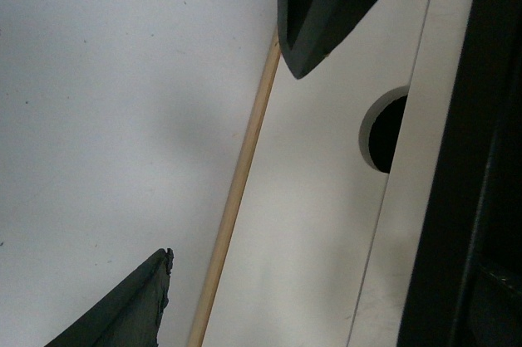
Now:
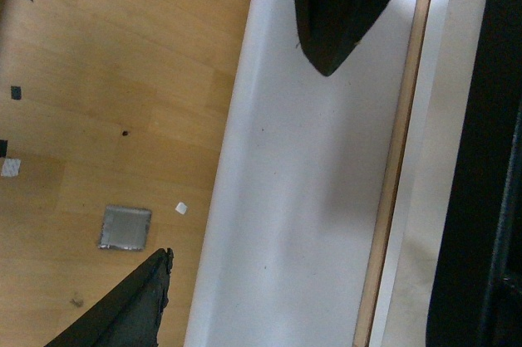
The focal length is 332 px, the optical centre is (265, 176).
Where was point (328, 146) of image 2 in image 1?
[134, 91]
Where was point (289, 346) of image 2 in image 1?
out of view
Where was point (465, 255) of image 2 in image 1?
on the gripper
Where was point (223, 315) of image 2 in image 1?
out of view
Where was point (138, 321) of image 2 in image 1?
on the gripper
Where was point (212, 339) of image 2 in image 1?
out of view
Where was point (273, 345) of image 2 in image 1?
out of view
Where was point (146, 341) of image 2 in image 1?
on the gripper
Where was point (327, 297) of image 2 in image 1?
hidden
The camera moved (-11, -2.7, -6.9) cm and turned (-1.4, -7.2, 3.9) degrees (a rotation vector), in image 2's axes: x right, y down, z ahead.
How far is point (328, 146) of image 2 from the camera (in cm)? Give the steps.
Match in image 1: (134, 91)
Lens distortion: small
With the camera's turn undone = (134, 91) rotated by (1.4, 7.2, -3.9) degrees = (174, 93)
Parallax in x = 174 - 328 = -154 px
Pixels from centre = 174 - 265 = -91 px
Depth = (focal length · move right - pixels from centre · move ahead) / parallax = (332 · (-11) - (-91) · (-6.9)) / (-154) = (-3652 - 627.9) / (-154) = -4279.9 / (-154) = 27.8 cm
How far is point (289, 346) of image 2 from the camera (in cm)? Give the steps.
Match in image 1: out of view, so can't triangulate
Estimated depth ≈ 26.3 cm
